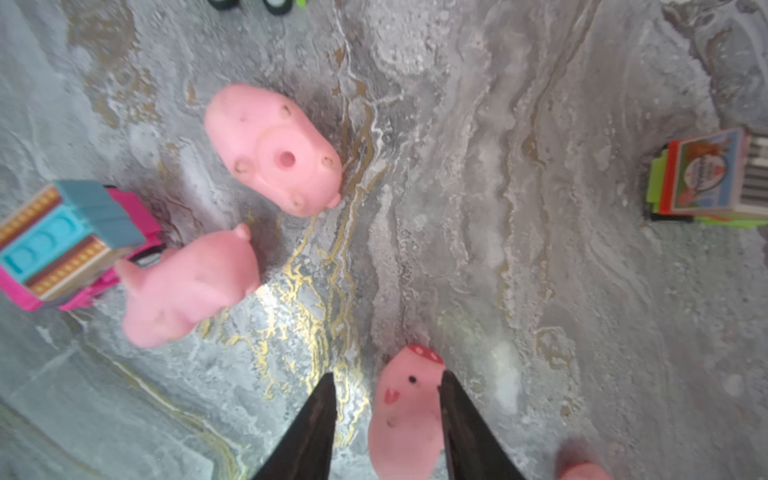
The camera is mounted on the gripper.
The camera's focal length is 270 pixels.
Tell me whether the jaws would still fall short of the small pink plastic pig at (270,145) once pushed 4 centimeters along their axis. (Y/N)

N.

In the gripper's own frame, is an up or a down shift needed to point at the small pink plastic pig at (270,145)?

up

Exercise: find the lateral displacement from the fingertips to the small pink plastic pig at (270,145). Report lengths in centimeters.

left: 3.8

